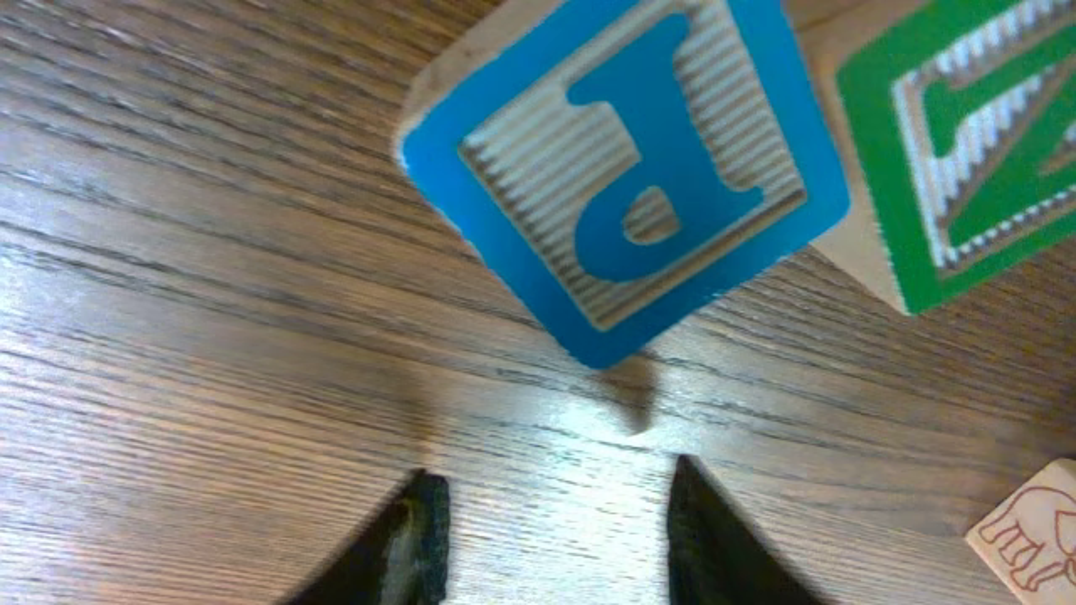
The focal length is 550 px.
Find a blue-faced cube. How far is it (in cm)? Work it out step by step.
Position in the image: (617, 152)
Opposite edges: (469, 240), (794, 37)
Size in the image = √((794 − 469)² + (240 − 37)²) = 383 px
Actual size ≈ 3.0 cm
Distance from the camera = focal length × actual size / size in the image = 550 × 3.0 / 383 = 4.3 cm
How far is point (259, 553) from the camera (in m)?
0.107
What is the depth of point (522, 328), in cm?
8.8
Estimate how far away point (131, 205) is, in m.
0.071
